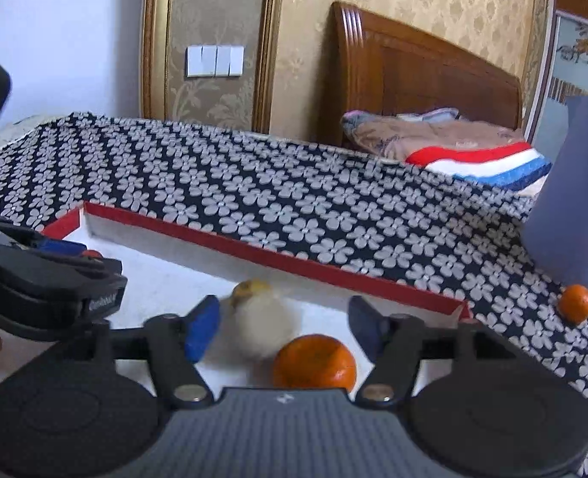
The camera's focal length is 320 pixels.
the point at x=46, y=266 depth estimate (inches): 3.8
camera range to the point at x=331, y=154 (inches): 19.0
the point at x=225, y=247 compared to the point at x=193, y=15, nearer: point at x=225, y=247
depth to the point at x=214, y=206 (inches): 12.9
